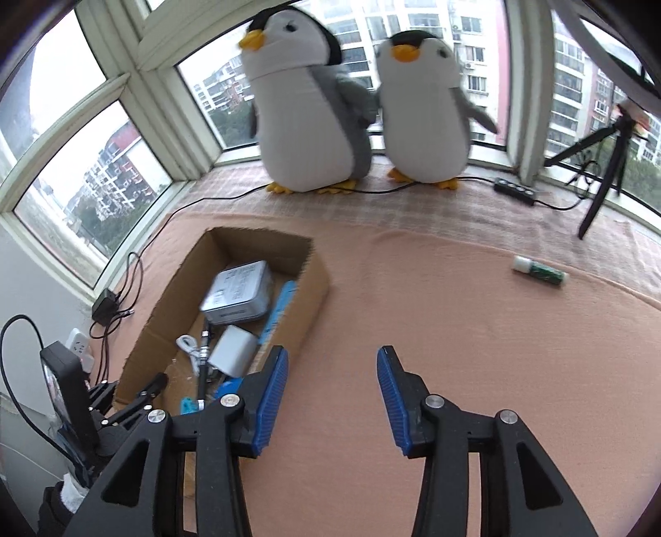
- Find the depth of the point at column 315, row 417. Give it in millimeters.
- The depth is 205 mm.
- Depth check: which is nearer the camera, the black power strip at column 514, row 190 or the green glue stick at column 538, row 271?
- The green glue stick, it seems.
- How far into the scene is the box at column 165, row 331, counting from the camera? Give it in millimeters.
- It's roughly 261 mm from the lens.
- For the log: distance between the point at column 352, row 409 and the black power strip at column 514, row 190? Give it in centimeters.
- ~34.7 cm
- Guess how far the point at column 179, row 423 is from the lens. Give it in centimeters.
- The point at column 179, row 423 sits about 6.7 cm away.
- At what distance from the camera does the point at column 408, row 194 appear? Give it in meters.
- The point at column 408, row 194 sits about 0.326 m away.
